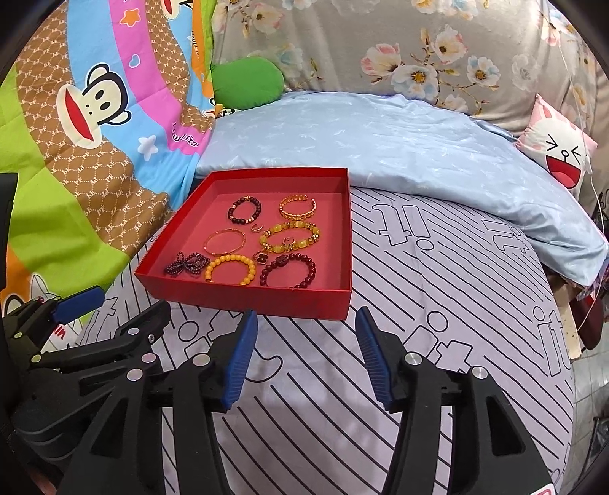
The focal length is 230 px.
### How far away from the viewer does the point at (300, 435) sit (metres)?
0.155 m

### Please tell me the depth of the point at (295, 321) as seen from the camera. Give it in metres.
0.233 m

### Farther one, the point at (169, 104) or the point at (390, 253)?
the point at (169, 104)

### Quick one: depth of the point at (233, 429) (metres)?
0.158 m

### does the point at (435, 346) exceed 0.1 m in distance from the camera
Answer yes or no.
yes

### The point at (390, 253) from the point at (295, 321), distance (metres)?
0.150 m

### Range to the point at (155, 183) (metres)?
0.404 m

